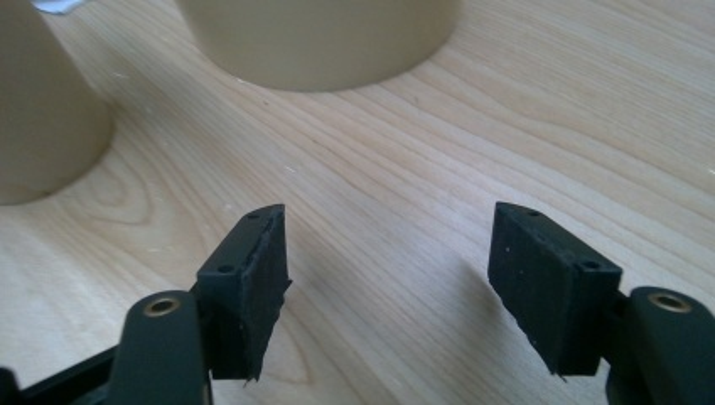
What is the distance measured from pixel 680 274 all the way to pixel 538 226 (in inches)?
2.73

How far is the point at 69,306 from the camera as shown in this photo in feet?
0.357

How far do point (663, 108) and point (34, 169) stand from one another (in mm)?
229

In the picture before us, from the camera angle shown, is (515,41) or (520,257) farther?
(515,41)

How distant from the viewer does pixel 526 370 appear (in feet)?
0.320

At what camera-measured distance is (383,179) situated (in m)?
0.129

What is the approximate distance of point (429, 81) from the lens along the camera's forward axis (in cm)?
15.3

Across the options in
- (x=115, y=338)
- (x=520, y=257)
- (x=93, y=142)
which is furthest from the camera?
(x=93, y=142)

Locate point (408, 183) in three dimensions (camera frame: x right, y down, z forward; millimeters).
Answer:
(19, -7, 128)

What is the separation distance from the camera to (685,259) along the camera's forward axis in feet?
0.368

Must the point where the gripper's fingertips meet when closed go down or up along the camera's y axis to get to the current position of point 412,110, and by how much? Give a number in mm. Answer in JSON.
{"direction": "up", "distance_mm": 45}

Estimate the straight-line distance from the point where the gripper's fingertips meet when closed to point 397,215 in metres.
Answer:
0.012

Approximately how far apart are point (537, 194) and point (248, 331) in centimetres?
10.4

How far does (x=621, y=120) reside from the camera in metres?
0.141

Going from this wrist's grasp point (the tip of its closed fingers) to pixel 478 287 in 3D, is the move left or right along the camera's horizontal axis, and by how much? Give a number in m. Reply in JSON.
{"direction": "right", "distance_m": 0.027}

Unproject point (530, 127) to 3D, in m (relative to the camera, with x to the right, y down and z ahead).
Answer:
(0.067, -0.029, 0.140)

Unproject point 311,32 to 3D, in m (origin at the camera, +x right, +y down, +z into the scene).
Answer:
(-0.016, -0.059, 0.127)

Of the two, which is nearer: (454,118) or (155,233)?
(155,233)

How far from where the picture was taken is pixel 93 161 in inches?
5.26

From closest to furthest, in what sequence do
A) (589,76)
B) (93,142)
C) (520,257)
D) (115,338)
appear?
1. (520,257)
2. (115,338)
3. (93,142)
4. (589,76)

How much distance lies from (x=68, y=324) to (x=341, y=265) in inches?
3.21

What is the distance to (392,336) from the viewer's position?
10.3 cm

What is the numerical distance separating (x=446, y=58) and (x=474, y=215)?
0.078m

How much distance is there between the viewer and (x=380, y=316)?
10.6cm

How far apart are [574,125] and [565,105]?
1.1 centimetres

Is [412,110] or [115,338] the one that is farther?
[412,110]

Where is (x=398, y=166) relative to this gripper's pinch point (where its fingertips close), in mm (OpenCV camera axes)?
(6, -22, 19)
